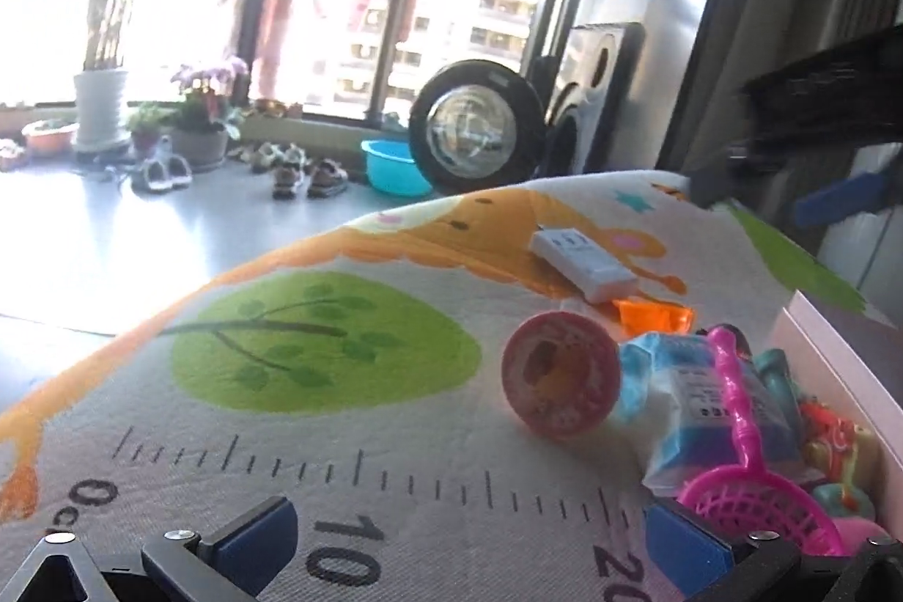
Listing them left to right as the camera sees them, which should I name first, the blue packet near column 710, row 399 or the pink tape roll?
The pink tape roll.
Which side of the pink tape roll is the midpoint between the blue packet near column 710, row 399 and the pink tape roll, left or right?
Right.
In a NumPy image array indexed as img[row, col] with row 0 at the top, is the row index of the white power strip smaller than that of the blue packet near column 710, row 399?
Yes.
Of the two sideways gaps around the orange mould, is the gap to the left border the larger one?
Yes.
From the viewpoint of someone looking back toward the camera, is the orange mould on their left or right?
Left.
